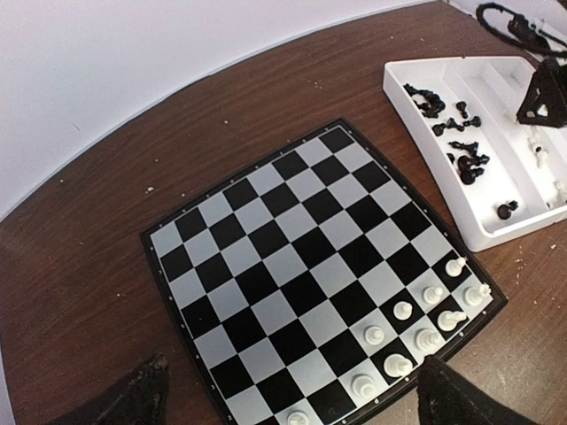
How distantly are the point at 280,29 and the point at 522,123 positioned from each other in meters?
0.43

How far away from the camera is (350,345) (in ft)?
0.77

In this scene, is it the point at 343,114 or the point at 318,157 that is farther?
the point at 343,114

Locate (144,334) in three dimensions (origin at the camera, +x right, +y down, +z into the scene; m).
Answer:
(-0.156, 0.121, 0.277)

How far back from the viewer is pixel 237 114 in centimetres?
40.1

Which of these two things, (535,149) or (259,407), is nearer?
(259,407)

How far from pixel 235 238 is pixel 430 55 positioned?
0.44 metres

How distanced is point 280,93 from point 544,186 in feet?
1.27

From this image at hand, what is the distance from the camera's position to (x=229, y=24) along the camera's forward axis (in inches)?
16.75

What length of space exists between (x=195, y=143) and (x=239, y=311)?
24.1 cm

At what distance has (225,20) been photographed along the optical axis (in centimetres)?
41.6

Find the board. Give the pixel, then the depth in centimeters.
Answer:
(266, 266), 27.8 centimeters

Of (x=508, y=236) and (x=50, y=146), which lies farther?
(x=50, y=146)

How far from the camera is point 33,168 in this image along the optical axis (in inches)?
15.96

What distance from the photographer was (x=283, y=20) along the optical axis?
0.47m

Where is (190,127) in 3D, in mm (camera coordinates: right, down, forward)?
(-148, -137, 405)

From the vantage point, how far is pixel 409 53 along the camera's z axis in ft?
1.40

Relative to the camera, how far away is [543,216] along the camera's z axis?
0.23m
